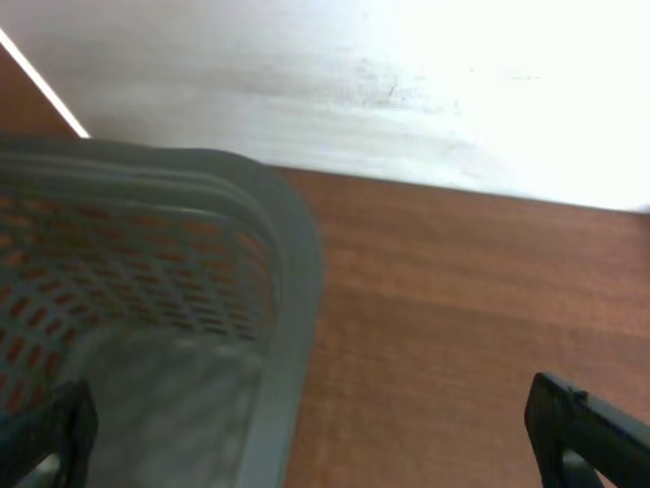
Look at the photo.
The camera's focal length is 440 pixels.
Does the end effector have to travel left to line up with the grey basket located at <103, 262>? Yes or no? Yes.
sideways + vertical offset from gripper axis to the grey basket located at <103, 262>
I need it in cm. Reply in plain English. The in-plane displacement from the gripper axis to the grey basket located at <103, 262> amounts to 16 centimeters to the left and 8 centimeters down.
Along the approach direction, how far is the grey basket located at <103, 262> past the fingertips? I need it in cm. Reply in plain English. The axial distance from the jaws to the grey basket located at <103, 262> is 22 centimeters.
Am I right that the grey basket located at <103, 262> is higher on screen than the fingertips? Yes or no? Yes.
